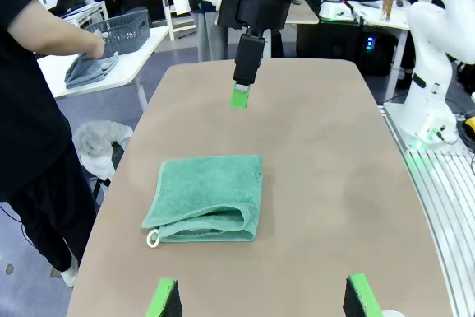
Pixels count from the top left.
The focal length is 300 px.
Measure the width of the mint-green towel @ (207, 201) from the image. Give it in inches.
Around 7.6 inches across.

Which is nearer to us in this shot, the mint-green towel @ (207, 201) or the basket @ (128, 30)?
Should be the mint-green towel.

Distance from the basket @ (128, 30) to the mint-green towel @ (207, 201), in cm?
It comes to 89.1 centimetres.

